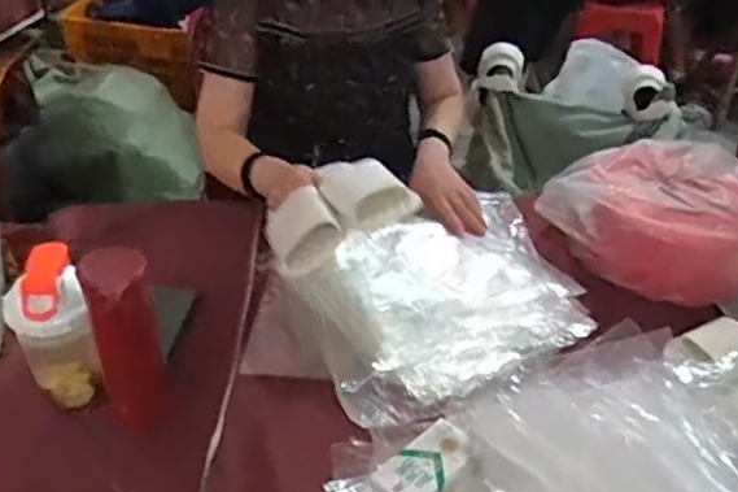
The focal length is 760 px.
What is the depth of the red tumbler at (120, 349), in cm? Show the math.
Opposite edges: (105, 247), (148, 428)
Physical span ≈ 19.6 cm
Apparent span = √((148 − 105)² + (428 − 247)²) = 186 px
Depth = focal length × physical span / apparent span = 760 × 19.6 / 186 = 80.1 cm
